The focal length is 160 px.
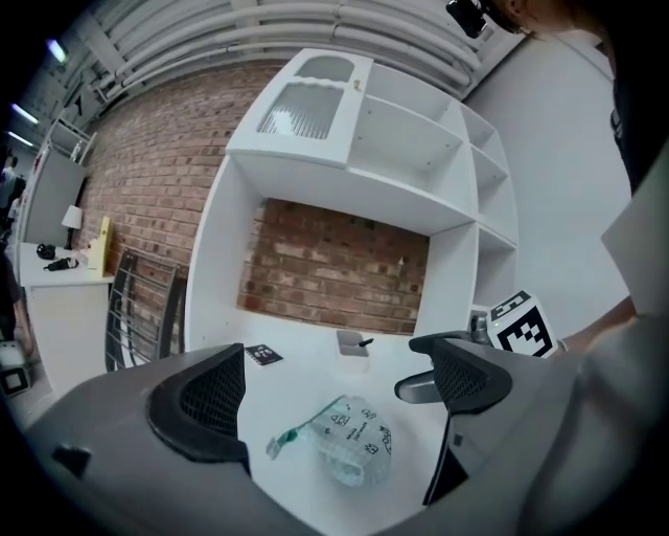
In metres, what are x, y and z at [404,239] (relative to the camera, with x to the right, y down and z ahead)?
(0.290, -0.120, 0.675)

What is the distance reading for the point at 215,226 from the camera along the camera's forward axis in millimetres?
322

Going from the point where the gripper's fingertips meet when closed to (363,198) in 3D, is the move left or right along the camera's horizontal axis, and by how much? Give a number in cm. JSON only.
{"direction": "right", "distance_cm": 6.1}

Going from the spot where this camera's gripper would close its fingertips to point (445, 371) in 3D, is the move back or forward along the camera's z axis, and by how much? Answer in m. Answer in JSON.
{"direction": "back", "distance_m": 0.024}

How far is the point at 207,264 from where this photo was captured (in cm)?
31.8

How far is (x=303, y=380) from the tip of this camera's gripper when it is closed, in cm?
32.4

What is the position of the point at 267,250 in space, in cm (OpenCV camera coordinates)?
(-28.5, -6.0, 59.0)

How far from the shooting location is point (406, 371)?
0.438 metres

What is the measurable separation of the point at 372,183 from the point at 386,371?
1.767 ft

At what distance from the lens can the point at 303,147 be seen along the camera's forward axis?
0.299 meters

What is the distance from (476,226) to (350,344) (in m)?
0.521

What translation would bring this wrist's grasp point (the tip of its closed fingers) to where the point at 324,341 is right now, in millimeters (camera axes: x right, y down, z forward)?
(-58, 205, 397)

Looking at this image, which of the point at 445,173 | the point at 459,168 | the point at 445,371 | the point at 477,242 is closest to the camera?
the point at 445,371

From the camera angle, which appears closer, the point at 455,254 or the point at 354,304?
the point at 455,254

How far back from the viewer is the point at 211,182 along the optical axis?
561 mm

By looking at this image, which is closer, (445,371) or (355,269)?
(445,371)

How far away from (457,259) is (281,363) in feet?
1.989

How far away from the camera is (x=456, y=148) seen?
43.2cm

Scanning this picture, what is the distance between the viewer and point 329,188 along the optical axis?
1.379ft

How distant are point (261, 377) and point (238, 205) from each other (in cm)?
45.9

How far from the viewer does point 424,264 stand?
68.8 cm

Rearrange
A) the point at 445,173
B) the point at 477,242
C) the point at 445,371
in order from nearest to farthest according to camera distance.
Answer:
1. the point at 445,371
2. the point at 477,242
3. the point at 445,173

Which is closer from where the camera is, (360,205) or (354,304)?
(360,205)

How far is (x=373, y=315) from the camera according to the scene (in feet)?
2.114

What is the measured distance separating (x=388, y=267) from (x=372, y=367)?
1.303 ft

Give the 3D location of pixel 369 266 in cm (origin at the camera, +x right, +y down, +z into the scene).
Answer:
(12.5, 0.2, 64.8)

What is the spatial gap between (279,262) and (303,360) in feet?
1.202
